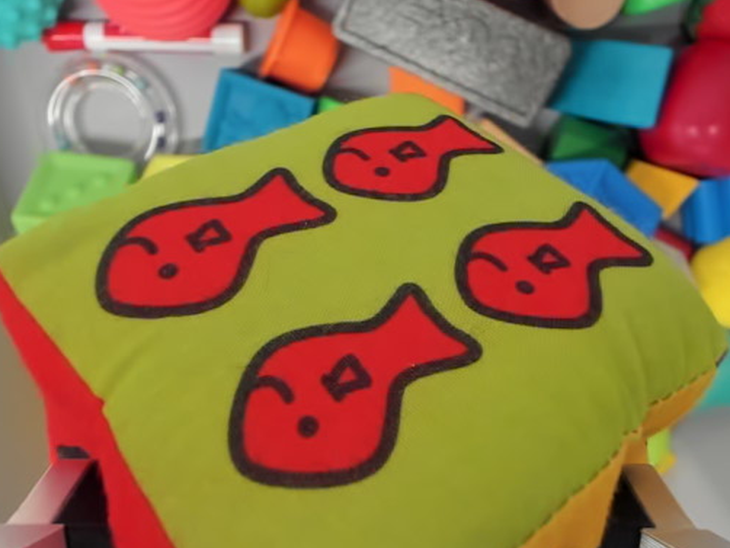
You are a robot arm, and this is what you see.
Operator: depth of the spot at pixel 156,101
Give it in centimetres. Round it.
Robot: 47 centimetres
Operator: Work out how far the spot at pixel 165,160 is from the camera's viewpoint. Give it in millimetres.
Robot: 449 millimetres
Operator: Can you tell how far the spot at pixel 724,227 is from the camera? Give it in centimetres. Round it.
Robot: 46 centimetres
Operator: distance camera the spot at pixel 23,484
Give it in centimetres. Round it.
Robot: 47 centimetres
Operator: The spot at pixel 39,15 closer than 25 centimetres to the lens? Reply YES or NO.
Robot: NO
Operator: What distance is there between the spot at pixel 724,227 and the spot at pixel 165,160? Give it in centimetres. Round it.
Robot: 35 centimetres
